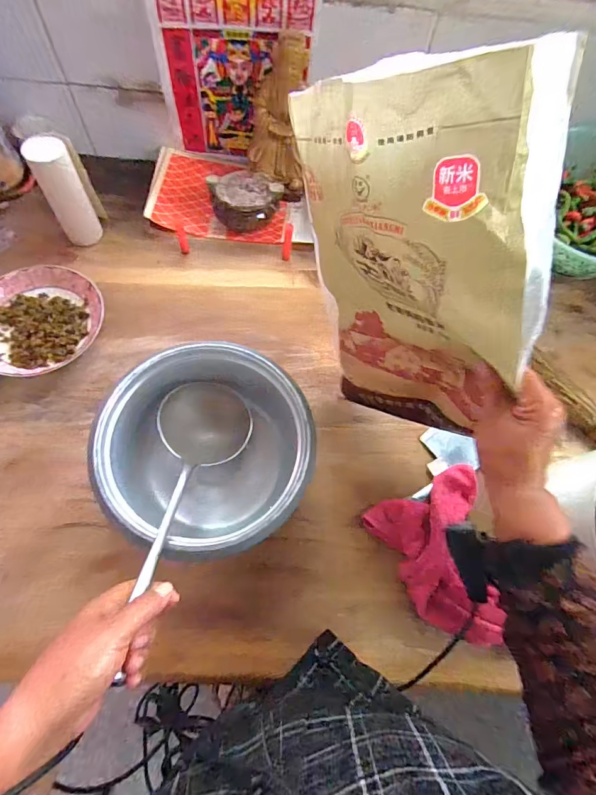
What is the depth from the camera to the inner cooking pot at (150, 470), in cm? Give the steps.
Edges: (86, 453), (315, 453)
Actual size across the view ~ 29.3 cm
Size in the image = 315 - 86 = 229 px
Focal length ~ 400 px
Distance = focal length * actual size / size in the image = 400 * 29.3 / 229 = 51.2 cm
